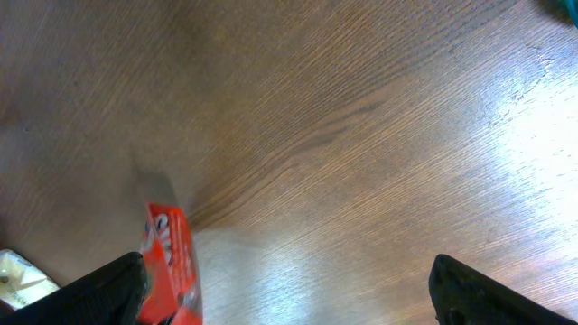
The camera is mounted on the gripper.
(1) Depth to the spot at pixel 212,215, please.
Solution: 0.354m
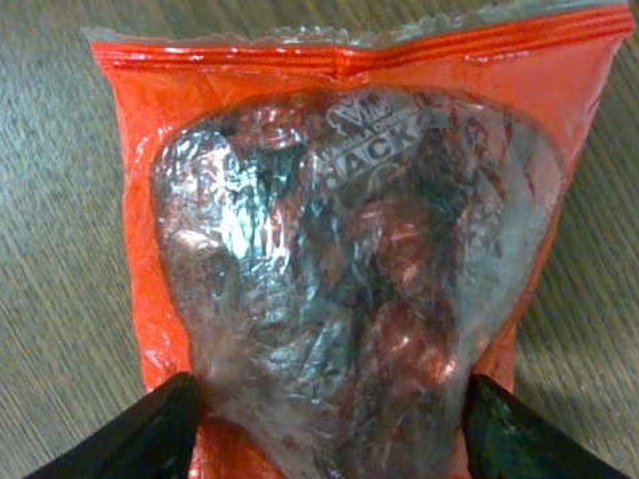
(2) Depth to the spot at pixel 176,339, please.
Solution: 0.091m
